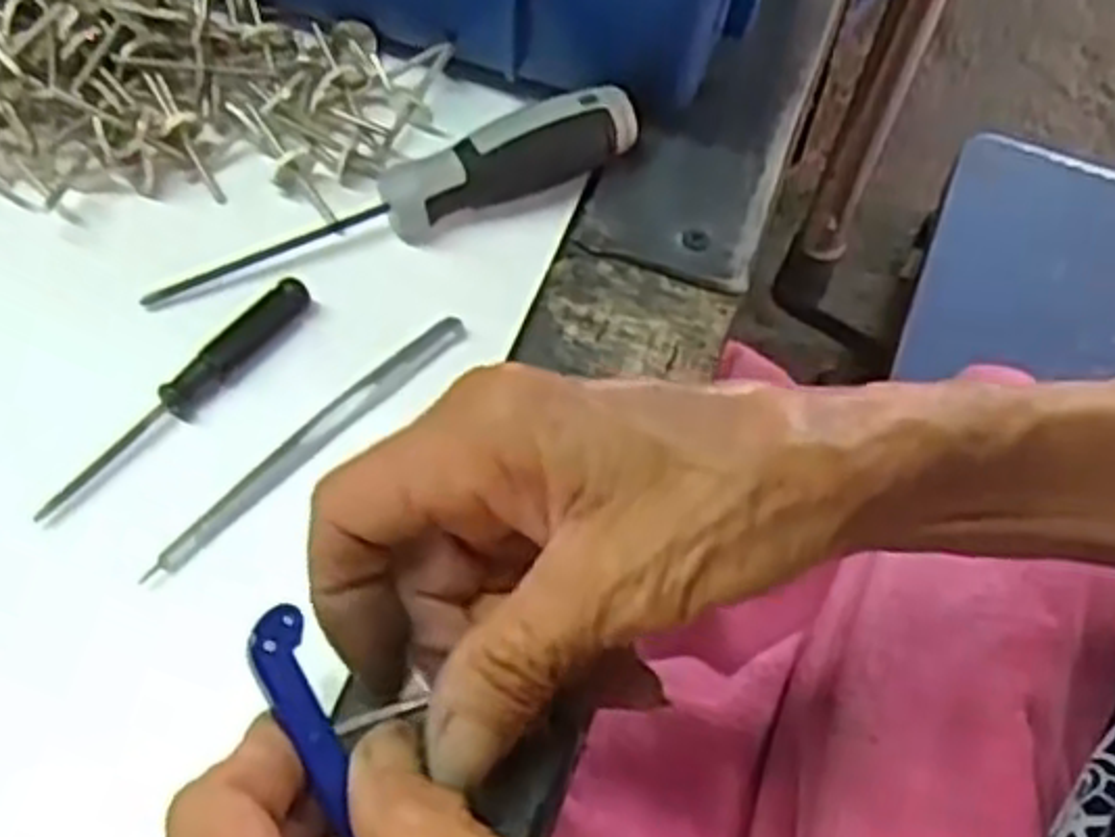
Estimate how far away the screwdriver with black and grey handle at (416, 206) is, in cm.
34.8
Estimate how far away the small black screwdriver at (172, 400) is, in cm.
32.0
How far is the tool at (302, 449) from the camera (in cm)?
31.6
